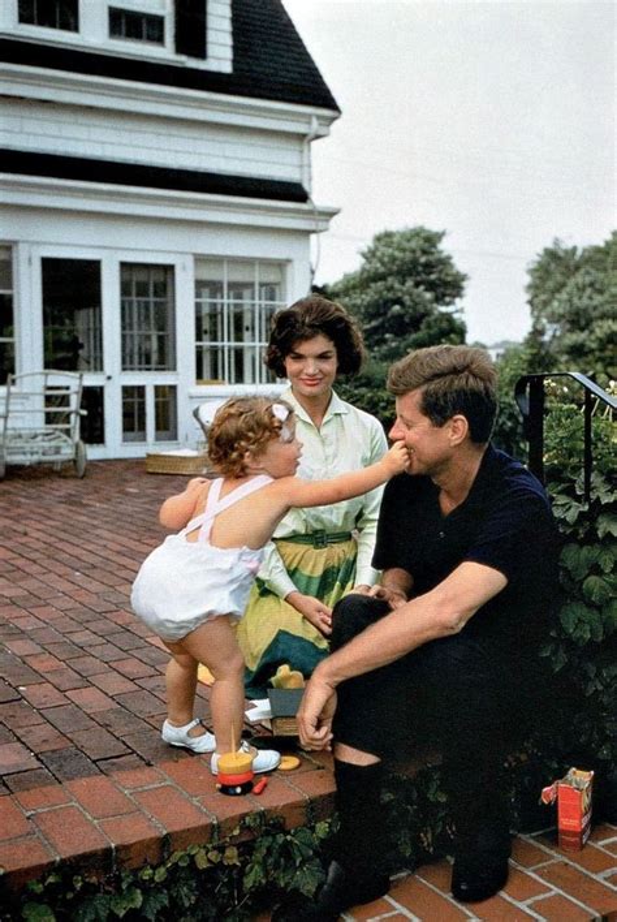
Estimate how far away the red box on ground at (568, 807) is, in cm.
279.3
